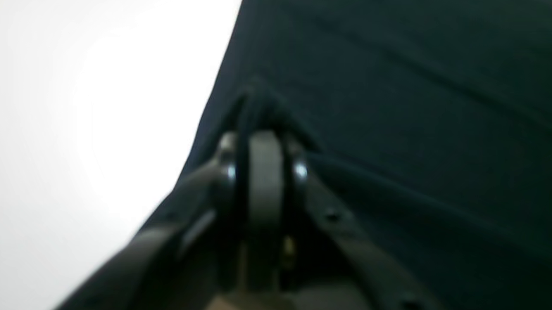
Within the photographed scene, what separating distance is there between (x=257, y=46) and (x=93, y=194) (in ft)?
0.469

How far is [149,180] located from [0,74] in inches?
4.17

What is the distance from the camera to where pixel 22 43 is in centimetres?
22.4

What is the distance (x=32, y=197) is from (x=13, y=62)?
0.085 meters

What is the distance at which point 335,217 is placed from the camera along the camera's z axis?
3.40 inches

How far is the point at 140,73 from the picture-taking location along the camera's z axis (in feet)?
0.781

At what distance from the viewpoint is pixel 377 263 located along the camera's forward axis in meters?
0.071

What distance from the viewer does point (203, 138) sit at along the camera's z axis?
9.08 inches

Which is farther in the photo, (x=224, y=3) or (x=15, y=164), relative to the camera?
(x=224, y=3)

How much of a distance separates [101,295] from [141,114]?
182 millimetres

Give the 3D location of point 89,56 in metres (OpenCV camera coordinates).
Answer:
(-0.115, -0.061, 0.233)

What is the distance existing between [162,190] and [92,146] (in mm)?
46

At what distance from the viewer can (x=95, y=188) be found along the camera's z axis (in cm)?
20.0

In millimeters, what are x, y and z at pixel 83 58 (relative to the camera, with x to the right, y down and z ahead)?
(-118, -59, 231)

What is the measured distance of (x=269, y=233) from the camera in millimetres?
99

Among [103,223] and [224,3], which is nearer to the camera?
[103,223]

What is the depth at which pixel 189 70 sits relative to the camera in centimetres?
24.9

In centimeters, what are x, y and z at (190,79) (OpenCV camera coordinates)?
(-5.5, -4.8, 24.6)

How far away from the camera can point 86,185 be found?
0.653 feet

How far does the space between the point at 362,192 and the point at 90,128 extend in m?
0.163
